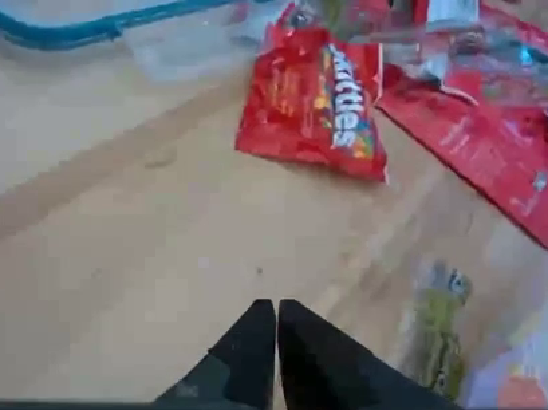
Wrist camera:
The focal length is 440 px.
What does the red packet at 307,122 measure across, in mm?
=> About 62 millimetres
